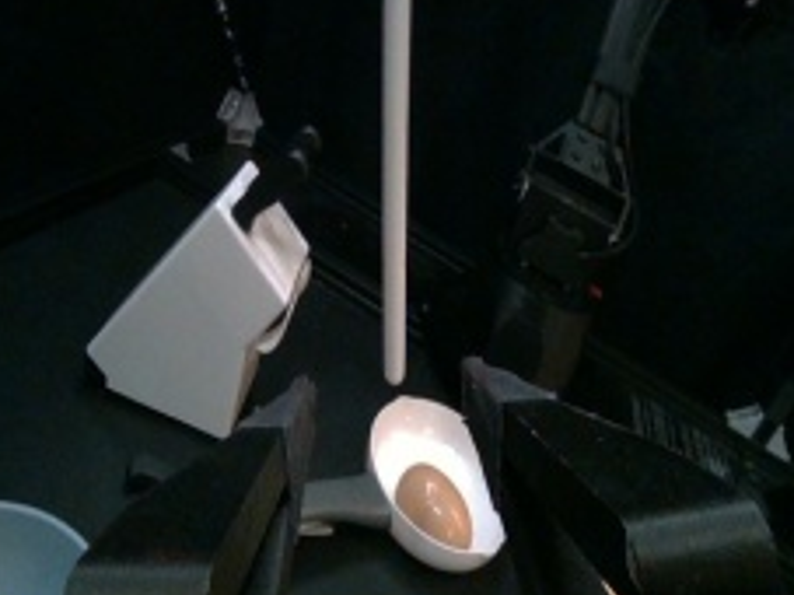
Is the egg less than 1 in in width?
a: Yes
b: No
-> b
quick one: does the white knife block at (201, 295) move right or left to get to the egg?
a: right
b: left
-> a
For reaching the white knife block at (201, 295), does the egg go up or down in the picture?
a: up
b: down
-> a
